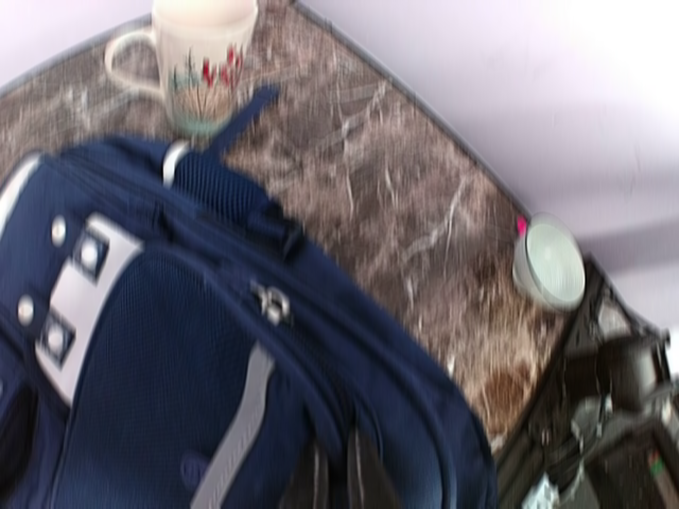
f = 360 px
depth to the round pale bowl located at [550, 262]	16 inches.
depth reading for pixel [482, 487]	4 inches.
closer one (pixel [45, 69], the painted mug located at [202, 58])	The painted mug located at [202, 58].
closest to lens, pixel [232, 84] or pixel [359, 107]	Pixel [232, 84].
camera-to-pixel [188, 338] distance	5 inches.
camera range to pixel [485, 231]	17 inches.
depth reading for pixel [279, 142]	15 inches.
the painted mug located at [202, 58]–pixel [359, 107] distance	9 inches.
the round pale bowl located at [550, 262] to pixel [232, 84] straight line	16 inches.
